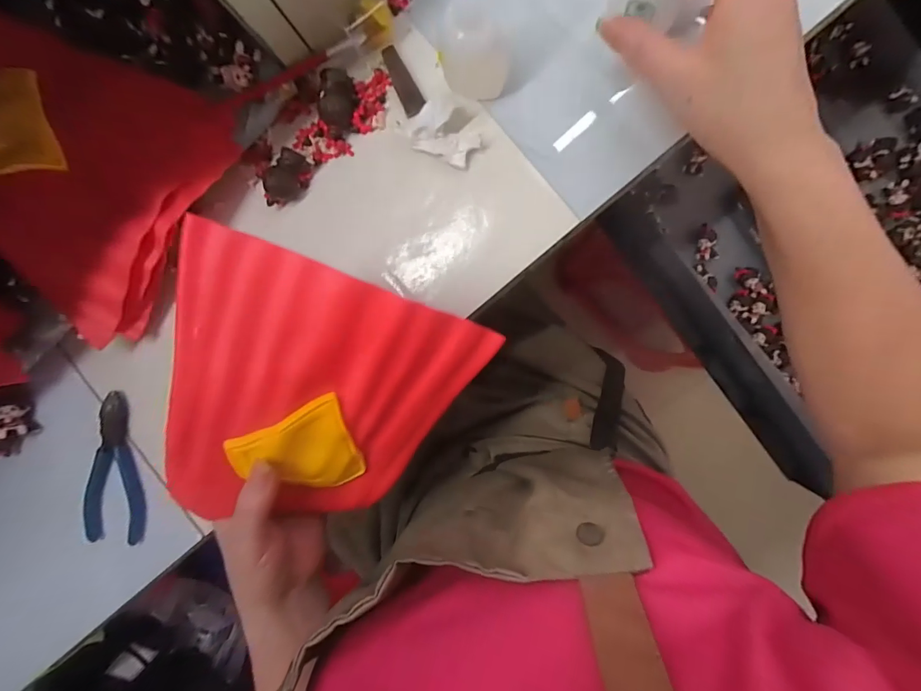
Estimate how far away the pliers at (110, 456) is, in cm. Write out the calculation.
Edge pixels: (127, 400), (127, 542)
True span across the line of sight ≈ 12.1 cm
Span in pixels = 542 - 400 = 142 px
Focal length ≈ 430 px
Distance from the camera = focal length × true span / span in pixels = 430 × 12.1 / 142 = 36.6 cm
